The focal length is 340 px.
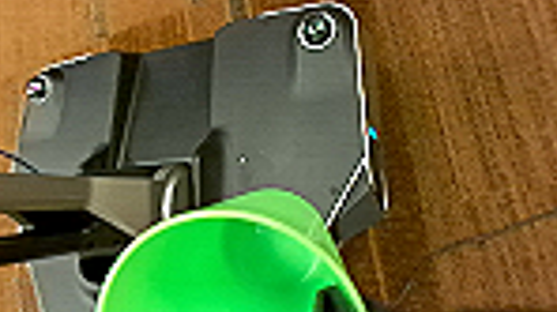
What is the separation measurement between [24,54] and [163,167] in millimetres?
918

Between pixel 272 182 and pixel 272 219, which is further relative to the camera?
pixel 272 182

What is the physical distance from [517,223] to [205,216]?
68.6 centimetres

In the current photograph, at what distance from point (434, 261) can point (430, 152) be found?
21.4cm

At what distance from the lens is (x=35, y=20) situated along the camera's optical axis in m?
1.086

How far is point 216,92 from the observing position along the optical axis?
528 millimetres

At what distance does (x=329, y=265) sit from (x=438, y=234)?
607 millimetres

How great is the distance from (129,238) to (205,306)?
1.062ft

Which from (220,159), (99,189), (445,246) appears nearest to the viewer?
(99,189)

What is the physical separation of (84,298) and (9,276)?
0.667m

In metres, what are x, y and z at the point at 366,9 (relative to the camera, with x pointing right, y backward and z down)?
(0.195, -0.743, -0.325)

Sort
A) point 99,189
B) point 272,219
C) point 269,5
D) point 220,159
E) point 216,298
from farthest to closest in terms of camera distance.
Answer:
point 269,5, point 220,159, point 99,189, point 216,298, point 272,219

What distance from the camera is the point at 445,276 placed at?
2.122 feet

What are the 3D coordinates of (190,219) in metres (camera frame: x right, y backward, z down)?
(-0.034, -0.134, 0.025)

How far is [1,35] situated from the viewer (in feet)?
3.713

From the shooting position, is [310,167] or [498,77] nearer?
[310,167]

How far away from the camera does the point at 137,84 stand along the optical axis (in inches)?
23.93

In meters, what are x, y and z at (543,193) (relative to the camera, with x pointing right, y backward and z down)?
(0.489, -0.612, 0.070)

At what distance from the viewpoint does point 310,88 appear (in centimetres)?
48.0

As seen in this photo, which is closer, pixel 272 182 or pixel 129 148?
pixel 272 182

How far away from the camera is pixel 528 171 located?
2.042 ft

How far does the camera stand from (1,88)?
1.102 meters

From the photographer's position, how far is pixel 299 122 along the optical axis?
0.476 meters
